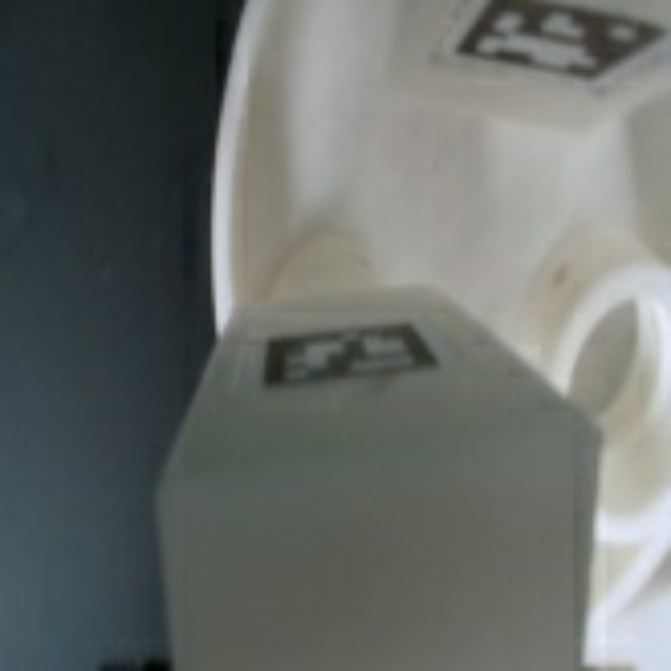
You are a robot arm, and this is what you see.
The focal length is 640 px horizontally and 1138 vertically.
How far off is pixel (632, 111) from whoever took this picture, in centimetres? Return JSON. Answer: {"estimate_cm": 14.3}
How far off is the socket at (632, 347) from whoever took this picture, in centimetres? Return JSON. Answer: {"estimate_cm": 15.0}
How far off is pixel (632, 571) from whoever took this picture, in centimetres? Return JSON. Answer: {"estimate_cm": 13.5}
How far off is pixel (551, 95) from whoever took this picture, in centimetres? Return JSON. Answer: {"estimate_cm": 14.1}
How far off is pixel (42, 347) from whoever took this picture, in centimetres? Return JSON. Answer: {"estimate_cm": 15.1}
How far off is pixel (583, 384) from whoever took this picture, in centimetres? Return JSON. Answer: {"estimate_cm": 15.1}
